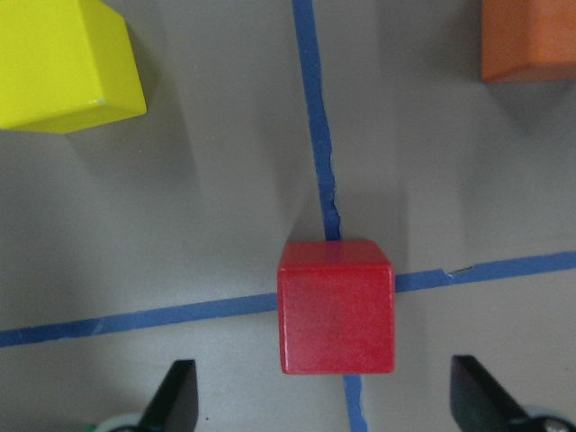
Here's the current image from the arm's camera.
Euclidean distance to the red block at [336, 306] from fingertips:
2.6 centimetres.
